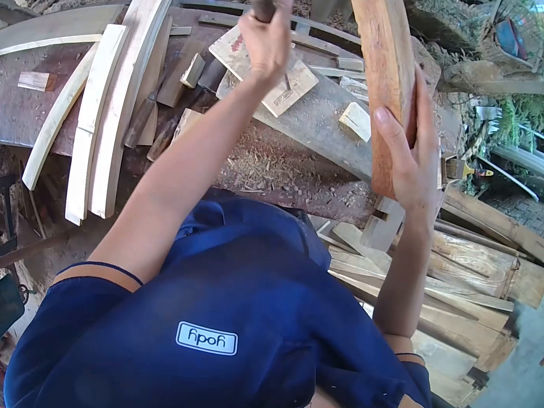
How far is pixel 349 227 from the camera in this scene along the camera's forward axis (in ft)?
4.50

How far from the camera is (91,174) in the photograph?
497mm

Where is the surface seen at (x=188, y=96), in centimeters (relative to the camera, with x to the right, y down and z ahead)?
(-20.1, -26.4, 51.8)

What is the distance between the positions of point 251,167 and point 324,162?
19.7 cm

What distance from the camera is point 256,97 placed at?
0.27 metres

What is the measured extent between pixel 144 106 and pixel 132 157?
0.508ft

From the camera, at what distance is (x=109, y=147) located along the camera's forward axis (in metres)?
0.47

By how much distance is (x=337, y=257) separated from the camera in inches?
49.67

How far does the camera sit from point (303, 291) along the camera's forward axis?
0.608ft

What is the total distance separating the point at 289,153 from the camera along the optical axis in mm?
615

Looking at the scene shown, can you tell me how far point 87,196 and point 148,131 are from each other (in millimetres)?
263

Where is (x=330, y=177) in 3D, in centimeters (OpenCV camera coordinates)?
(16.5, -7.3, 65.2)

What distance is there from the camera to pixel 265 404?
102 mm

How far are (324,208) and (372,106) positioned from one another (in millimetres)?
481

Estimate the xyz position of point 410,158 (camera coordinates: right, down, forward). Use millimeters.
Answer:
(132, -42, 196)

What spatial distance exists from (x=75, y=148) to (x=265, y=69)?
543mm

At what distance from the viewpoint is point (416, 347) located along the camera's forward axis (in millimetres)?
928
